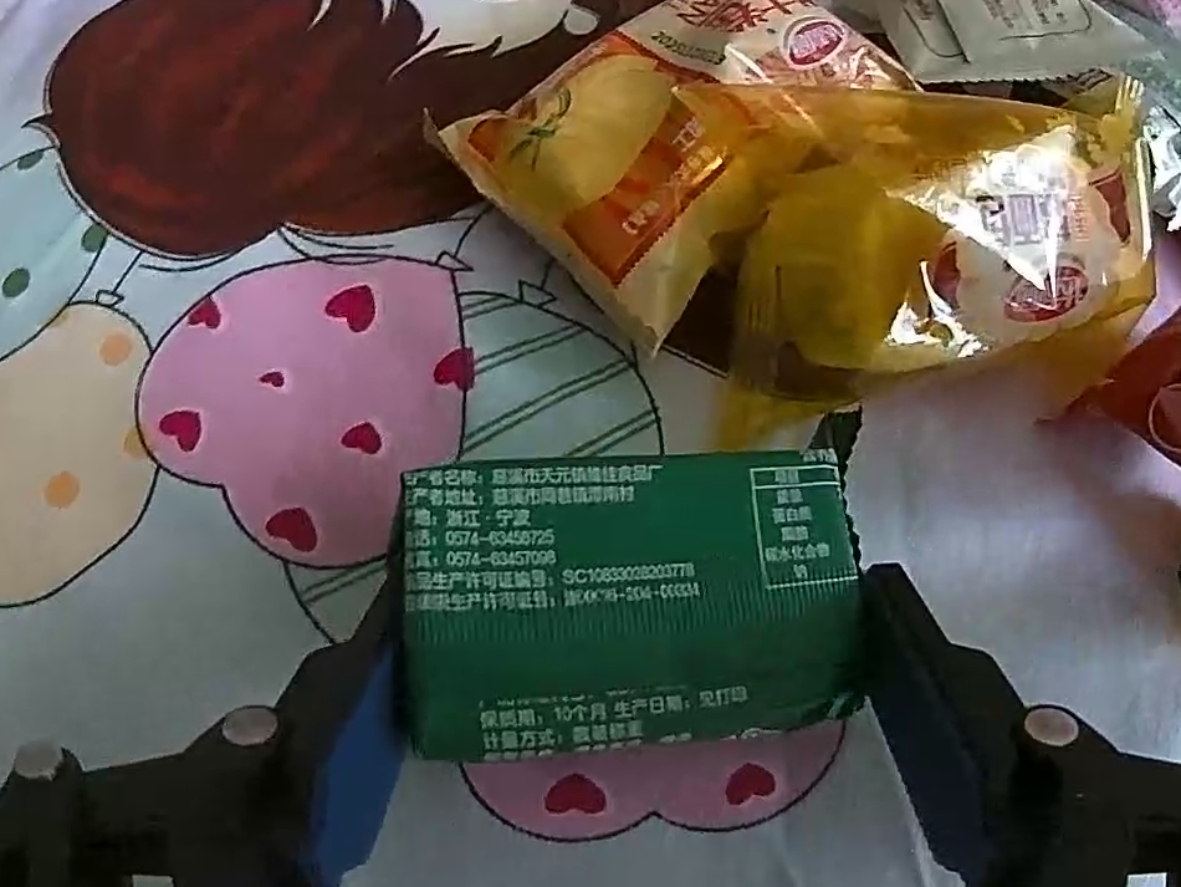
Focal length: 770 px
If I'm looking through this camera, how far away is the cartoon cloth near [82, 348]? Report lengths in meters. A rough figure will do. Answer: Its depth is about 0.12 m.
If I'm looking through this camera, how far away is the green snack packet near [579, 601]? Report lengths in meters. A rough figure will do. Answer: Its depth is about 0.10 m.
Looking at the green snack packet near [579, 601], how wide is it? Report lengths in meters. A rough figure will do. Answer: 0.04 m, roughly.
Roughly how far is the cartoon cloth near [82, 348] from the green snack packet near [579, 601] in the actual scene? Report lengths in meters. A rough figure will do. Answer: Roughly 0.11 m in a straight line.
